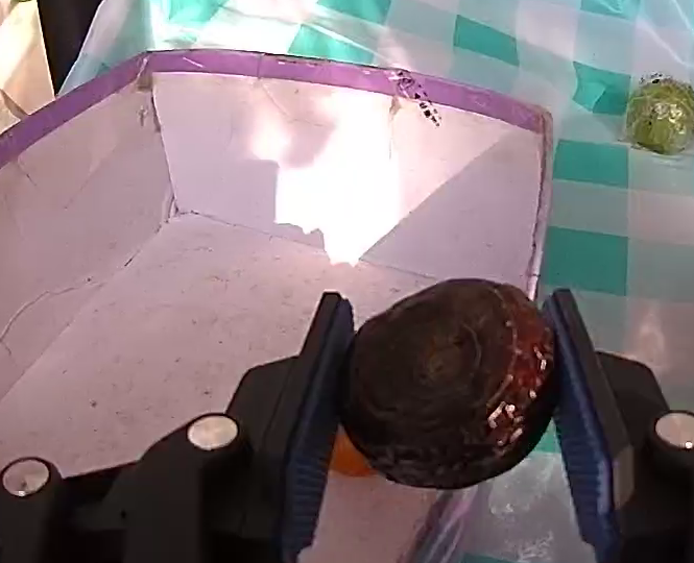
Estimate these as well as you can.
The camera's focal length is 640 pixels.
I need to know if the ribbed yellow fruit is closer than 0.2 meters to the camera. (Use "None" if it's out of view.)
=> None
How far does the dark brown round fruit lie from the point of view of this shot? Report lengths in m. (Use "None" if it's out of view.)
=> Roughly 0.102 meters.
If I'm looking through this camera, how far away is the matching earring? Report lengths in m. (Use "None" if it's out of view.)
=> None
